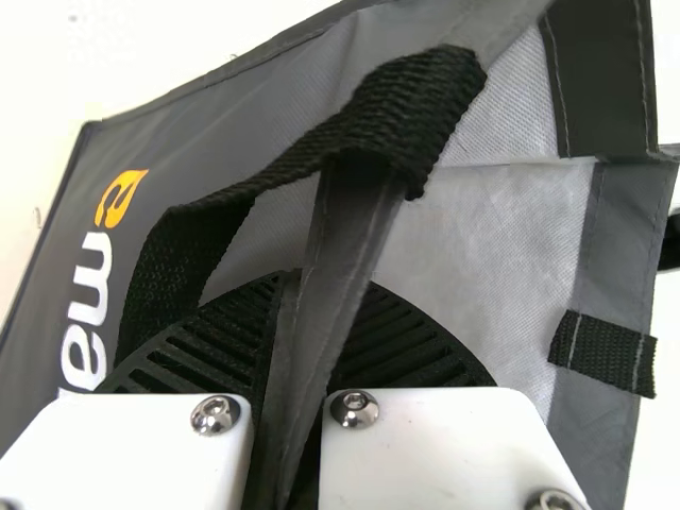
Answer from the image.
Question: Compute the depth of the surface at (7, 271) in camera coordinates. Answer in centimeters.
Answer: The surface at (7, 271) sits about 39.5 centimeters away.

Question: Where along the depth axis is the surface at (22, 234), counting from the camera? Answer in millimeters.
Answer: The depth is 409 millimeters.

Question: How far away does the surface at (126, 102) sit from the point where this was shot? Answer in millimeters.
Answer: It's 492 millimeters away.

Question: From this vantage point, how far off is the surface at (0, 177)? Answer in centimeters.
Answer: The surface at (0, 177) sits about 40.9 centimeters away.

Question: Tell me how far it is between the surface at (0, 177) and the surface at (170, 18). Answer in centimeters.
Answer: That's roughly 29.6 centimeters.

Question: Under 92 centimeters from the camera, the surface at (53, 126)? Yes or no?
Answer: yes

